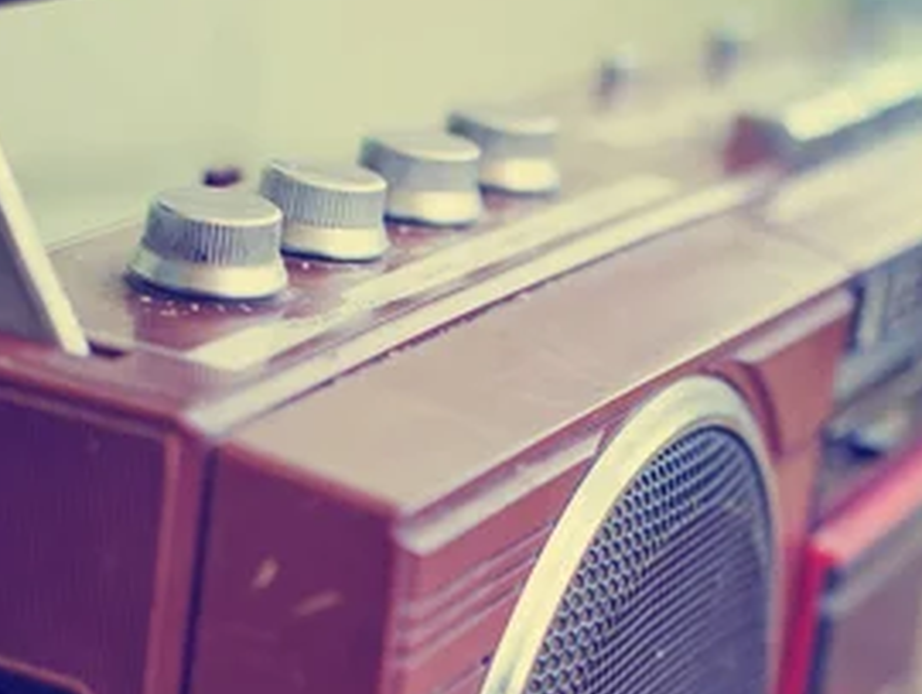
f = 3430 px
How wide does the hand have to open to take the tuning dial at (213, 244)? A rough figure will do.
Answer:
About 0.02 m
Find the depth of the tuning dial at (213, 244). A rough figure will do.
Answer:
About 0.44 m
